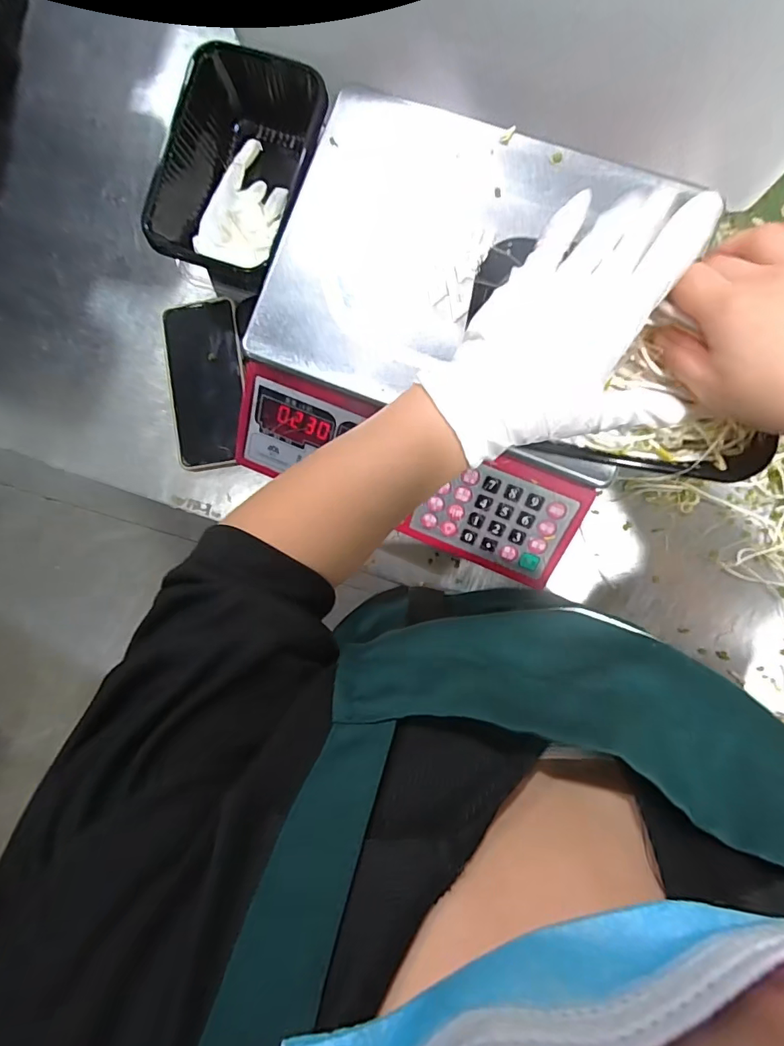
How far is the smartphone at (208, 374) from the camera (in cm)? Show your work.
Edge pixels: (196, 303), (216, 469)
Actual size across the line of sight ≈ 16.1 cm
Size in the image = sqrt((216 - 196)^2 + (469 - 303)^2) = 167 px
Focal length ≈ 490 px
Depth = focal length * actual size / size in the image = 490 * 16.1 / 167 = 47.2 cm
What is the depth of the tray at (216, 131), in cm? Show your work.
Edge pixels: (270, 53), (200, 266)
Actual size across the line of sight ≈ 20.4 cm
Size in the image = sqrt((270 - 200)^2 + (266 - 53)^2) = 224 px
Depth = focal length * actual size / size in the image = 490 * 20.4 / 224 = 44.6 cm
